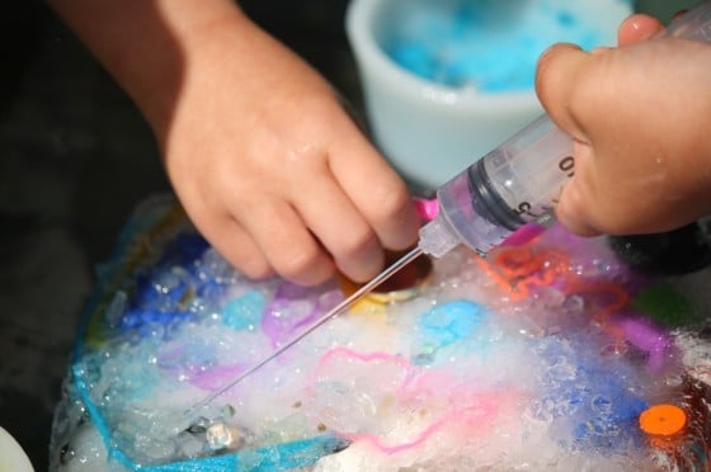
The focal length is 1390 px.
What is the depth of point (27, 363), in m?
0.42
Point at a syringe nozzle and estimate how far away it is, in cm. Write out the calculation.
Position in the image: (438, 237)
Edge pixels: (432, 255), (443, 217)
Apparent span = √((443 - 432)² + (255 - 217)²) = 40 px
Actual span ≈ 1.1 cm
Distance from the camera = focal length · actual span / apparent span = 1390 · 1.1 / 40 = 38.2 cm
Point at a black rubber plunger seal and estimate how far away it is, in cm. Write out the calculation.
Position in the image: (490, 199)
Edge pixels: (469, 168), (512, 230)
Apparent span = √((512 - 469)² + (230 - 168)²) = 75 px
Actual span ≈ 2.0 cm
Distance from the camera = focal length · actual span / apparent span = 1390 · 2.0 / 75 = 37.1 cm
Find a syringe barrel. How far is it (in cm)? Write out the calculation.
Position in the image: (508, 185)
Edge pixels: (425, 250), (569, 136)
Apparent span = √((569 - 425)² + (250 - 136)²) = 184 px
Actual span ≈ 4.9 cm
Distance from the camera = focal length · actual span / apparent span = 1390 · 4.9 / 184 = 37.0 cm
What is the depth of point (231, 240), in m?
0.42
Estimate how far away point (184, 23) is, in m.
0.44
